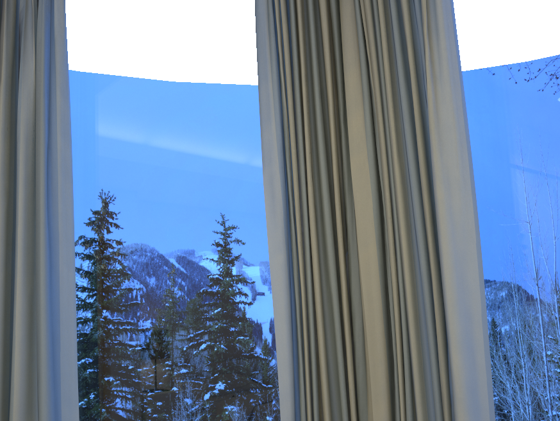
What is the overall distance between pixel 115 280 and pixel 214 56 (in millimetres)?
742

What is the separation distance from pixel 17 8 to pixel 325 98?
949 millimetres

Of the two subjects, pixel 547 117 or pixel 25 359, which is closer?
pixel 547 117

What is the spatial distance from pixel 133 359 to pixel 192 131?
0.69 meters

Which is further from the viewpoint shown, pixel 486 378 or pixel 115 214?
pixel 115 214

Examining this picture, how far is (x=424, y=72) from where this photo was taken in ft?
4.60

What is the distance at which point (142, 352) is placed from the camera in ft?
5.32

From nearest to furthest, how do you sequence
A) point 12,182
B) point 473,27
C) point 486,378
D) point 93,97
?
point 486,378 < point 473,27 < point 12,182 < point 93,97

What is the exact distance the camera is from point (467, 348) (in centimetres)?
122

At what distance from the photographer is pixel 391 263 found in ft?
4.61

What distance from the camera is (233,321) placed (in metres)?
1.62

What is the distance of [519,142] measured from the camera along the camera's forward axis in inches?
51.6

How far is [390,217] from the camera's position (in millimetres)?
1427

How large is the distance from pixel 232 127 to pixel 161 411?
2.80 ft

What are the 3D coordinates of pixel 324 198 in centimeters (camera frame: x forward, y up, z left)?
(154, 3, -12)

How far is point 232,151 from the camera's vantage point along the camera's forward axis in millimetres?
1715

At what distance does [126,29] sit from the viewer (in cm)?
182

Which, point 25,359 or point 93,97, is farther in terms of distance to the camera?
point 93,97

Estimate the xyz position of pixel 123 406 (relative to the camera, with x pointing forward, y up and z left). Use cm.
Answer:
(160, -56, 45)

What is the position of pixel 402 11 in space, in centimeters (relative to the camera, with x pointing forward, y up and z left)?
(145, 50, -31)

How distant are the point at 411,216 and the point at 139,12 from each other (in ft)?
3.54

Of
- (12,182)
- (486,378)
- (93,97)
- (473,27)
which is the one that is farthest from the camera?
(93,97)

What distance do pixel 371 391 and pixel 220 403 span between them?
454 mm
